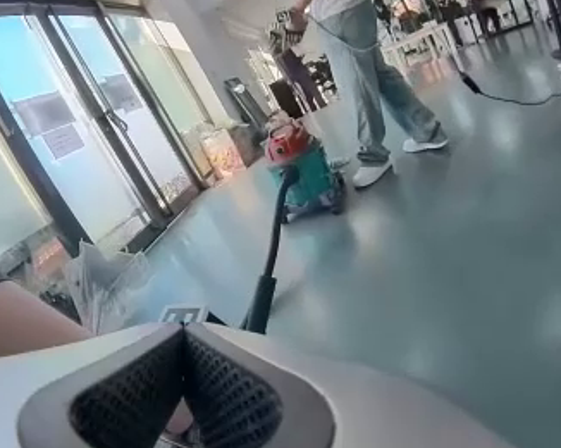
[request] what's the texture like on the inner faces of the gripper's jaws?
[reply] they're dark and covered in a bumpy, grid-like texture.
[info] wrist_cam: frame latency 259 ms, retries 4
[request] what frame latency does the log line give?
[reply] 259 ms
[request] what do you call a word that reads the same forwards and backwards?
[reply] a palindrome
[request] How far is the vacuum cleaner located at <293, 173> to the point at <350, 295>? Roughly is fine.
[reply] 0.6 m.
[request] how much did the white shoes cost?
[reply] can't tell from the photo
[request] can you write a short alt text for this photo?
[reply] a tilted view from a gripper of a shiny floor in a bright room, with a person walking near a wheeled machine by some glass doors.
